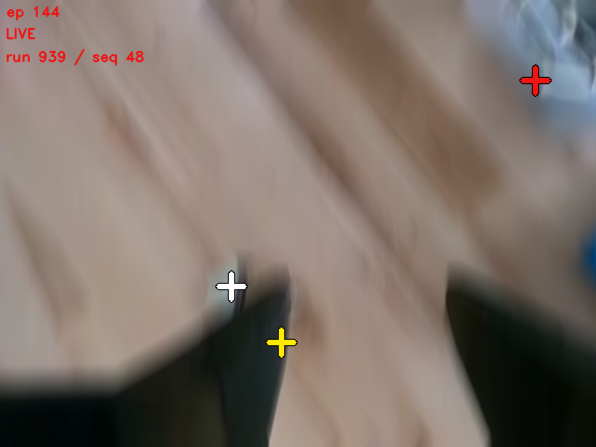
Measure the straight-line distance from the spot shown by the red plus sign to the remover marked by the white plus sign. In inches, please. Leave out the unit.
8.4
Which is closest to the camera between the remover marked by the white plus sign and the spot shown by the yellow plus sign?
spot shown by the yellow plus sign
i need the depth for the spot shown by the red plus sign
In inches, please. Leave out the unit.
8.7
